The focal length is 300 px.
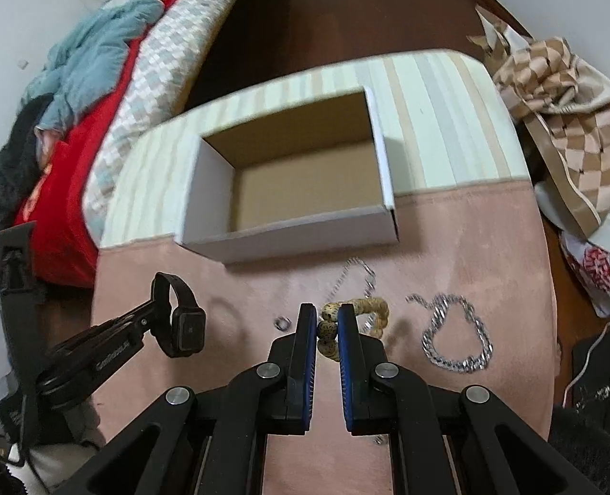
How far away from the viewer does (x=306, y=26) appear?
44.57 inches

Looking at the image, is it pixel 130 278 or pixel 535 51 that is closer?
pixel 130 278

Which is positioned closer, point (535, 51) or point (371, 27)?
point (535, 51)

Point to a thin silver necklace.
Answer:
(351, 276)

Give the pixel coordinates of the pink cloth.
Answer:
(494, 255)

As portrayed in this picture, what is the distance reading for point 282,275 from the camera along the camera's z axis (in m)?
0.274

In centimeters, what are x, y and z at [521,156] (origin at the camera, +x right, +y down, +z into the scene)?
(20.9, -8.8, 22.0)

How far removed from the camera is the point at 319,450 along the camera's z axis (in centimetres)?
21.1

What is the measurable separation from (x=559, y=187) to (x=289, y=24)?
1418 mm

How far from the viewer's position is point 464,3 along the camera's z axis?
86.9cm

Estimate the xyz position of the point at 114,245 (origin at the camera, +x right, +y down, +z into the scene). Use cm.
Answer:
(-29.7, -0.1, 39.1)

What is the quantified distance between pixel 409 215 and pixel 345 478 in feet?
0.793

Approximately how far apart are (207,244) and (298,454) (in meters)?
0.203

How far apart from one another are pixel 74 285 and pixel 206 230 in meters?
0.755

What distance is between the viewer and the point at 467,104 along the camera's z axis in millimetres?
251

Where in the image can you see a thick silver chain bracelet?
[456,337]

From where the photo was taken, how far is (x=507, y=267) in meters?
0.202

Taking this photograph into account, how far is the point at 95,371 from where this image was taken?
128mm

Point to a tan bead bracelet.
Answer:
(370, 306)

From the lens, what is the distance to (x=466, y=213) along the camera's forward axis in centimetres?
22.7

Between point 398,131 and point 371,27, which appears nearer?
point 398,131

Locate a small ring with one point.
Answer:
[283,321]

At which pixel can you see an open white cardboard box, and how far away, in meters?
(290, 238), 0.236 meters
